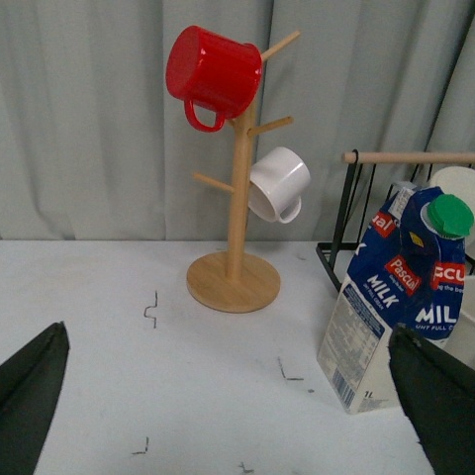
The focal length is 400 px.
The arm's lateral step to align the jaws with the cup at pixel column 280, row 175 is 10.4 cm to the right.
In the pointing direction, the distance still to close between the jaws and the cup at pixel column 280, row 175 is 36.4 cm.
